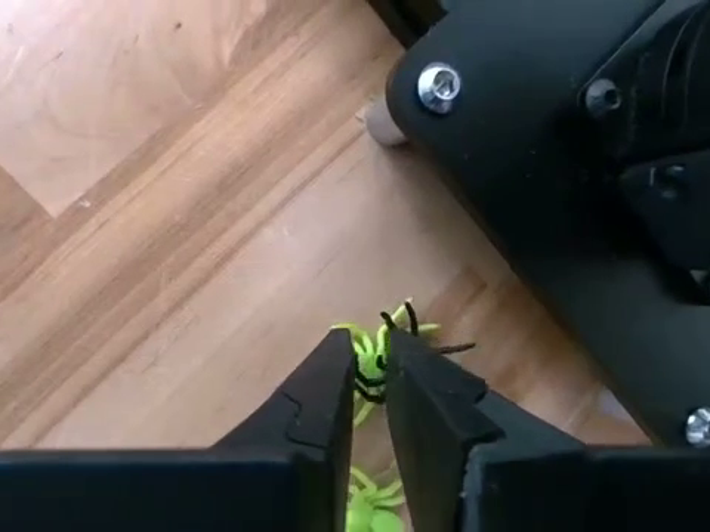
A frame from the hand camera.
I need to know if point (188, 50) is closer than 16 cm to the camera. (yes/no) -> Yes.
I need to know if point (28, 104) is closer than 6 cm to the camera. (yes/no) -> No.
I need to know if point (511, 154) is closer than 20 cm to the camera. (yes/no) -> Yes.
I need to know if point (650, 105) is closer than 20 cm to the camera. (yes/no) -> Yes.
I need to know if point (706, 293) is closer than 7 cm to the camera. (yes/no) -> No.
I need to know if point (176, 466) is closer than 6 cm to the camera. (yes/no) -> Yes.
